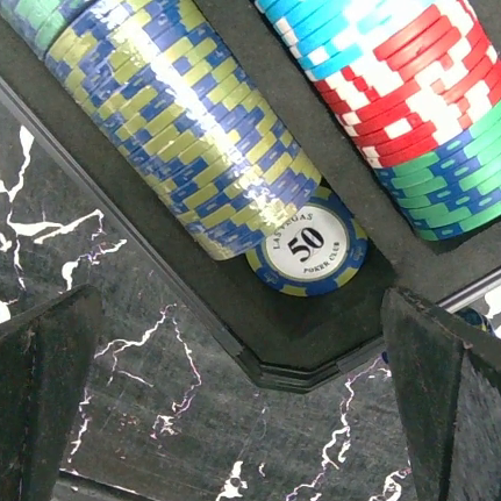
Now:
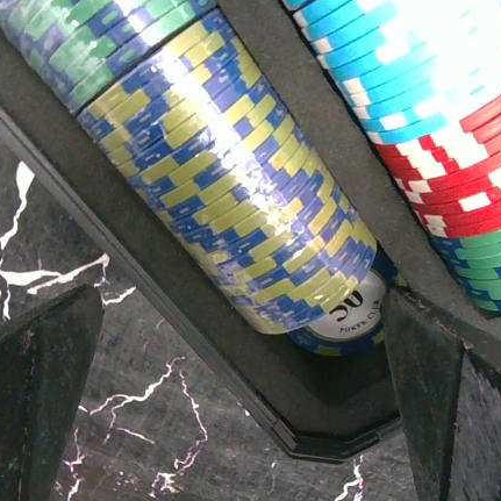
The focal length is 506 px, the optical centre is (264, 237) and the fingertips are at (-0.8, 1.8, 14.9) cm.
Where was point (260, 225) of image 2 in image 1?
[200, 154]
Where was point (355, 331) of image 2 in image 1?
[318, 272]
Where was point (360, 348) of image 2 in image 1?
[325, 289]
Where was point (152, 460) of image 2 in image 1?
[152, 403]
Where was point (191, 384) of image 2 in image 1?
[183, 330]
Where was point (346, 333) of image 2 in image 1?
[311, 273]
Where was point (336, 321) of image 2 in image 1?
[299, 261]
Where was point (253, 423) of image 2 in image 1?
[243, 370]
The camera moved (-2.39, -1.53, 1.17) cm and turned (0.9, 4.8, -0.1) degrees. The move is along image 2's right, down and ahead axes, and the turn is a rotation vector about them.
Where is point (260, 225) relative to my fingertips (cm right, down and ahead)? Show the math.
Match in image 1: (200, 154)
Lens distortion: small
With the camera's turn undone = (200, 154) rotated by (-0.9, -4.8, 0.1) degrees = (157, 161)
Shift in x = 157 - 260 = -103 px
Pixels from centre = 157 - 264 = -107 px
Depth = (focal length × move right - pixels from centre × move ahead) / shift = (506 × (-2.39) - (-107) × 1.17) / (-103) = (-1209.34 - (-125.19)) / (-103) = -1084.15 / (-103) = 10.5 cm
Right of the camera = (x - centre x) × depth / focal length = (260 - 264) × 10.5 / 506 = -0.1 cm
Down from the camera = (y - centre y) × depth / focal length = (225 - 237) × 10.5 / 506 = -0.2 cm
Offset = (right, down, depth) - fingertips = (-0.1, -0.2, 10.5) - (-0.8, 1.8, 14.9) = (0.7, -2.0, -4.4) cm
Is that point where the fingertips would close? no
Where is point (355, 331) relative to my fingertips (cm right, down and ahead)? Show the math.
Match in image 1: (318, 272)
Lens distortion: small
With the camera's turn undone = (318, 272) rotated by (-0.9, -4.8, 0.1) degrees = (275, 280)
Shift in x = 275 - 355 = -80 px
Pixels from centre = 275 - 264 = 11 px
Depth = (focal length × move right - pixels from centre × move ahead) / shift = (506 × (-2.39) - 11 × 1.17) / (-80) = (-1209.34 - 12.87) / (-80) = -1222.21 / (-80) = 15.3 cm
Right of the camera = (x - centre x) × depth / focal length = (355 - 264) × 15.3 / 506 = 2.8 cm
Down from the camera = (y - centre y) × depth / focal length = (331 - 237) × 15.3 / 506 = 2.8 cm
Offset = (right, down, depth) - fingertips = (2.8, 2.8, 15.3) - (-0.8, 1.8, 14.9) = (3.6, 1.0, 0.4) cm
Is that point where the fingertips would close? maybe
